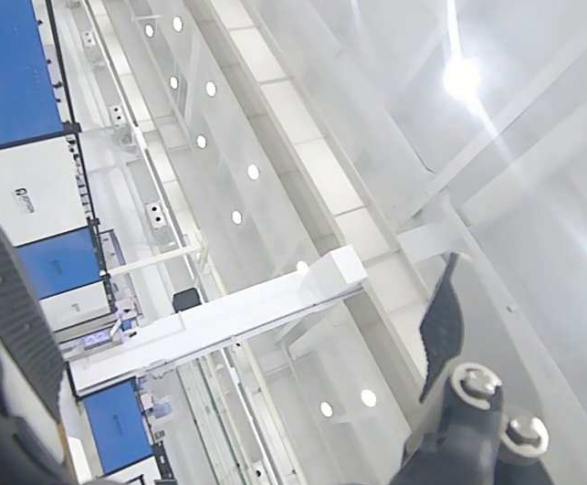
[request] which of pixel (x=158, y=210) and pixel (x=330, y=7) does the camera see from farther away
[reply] pixel (x=158, y=210)
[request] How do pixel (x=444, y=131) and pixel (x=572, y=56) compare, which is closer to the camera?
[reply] pixel (x=572, y=56)
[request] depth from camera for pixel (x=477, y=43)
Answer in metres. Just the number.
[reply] 4.43
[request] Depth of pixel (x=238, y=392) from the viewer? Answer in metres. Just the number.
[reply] 7.22
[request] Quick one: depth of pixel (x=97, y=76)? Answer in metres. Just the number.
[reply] 7.44
